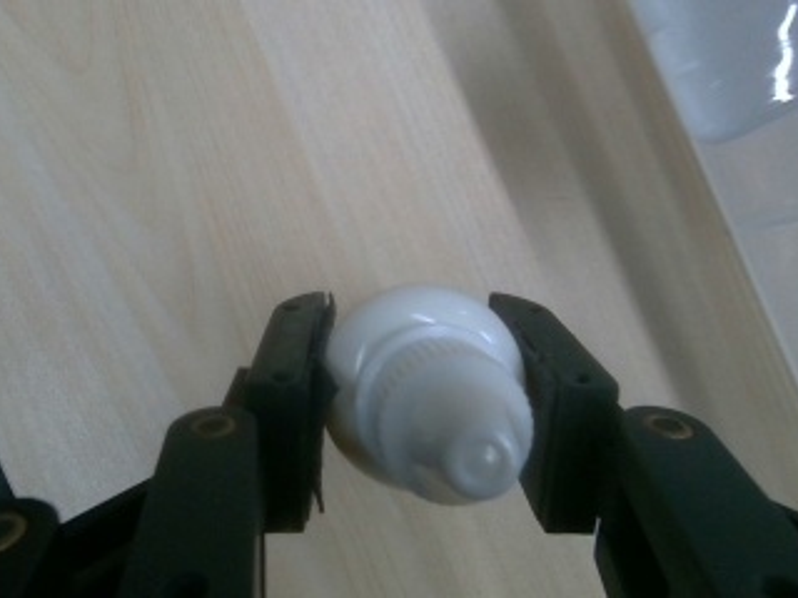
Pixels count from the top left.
[INFO] the white bottle depth (from camera): 2.6 in
[INFO] the white bottle width across: 1.1 in
